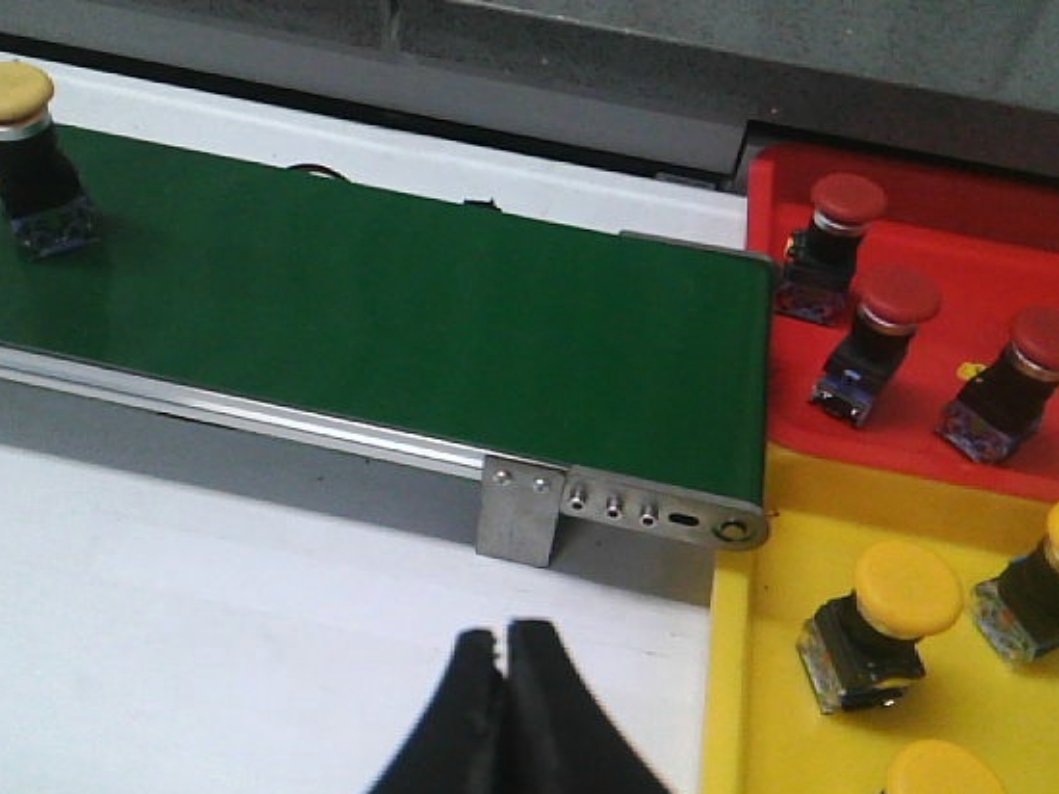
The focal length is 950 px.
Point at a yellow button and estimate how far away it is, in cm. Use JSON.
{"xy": [907, 586], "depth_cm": 33.4}
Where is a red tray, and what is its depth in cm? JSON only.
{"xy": [1006, 245], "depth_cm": 58.9}
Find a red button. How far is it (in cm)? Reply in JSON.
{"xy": [1048, 336], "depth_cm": 42.0}
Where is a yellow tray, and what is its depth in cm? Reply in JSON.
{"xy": [792, 769], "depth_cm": 36.8}
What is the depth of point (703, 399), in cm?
39.7
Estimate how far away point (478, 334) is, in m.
0.41
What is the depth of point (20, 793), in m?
0.34
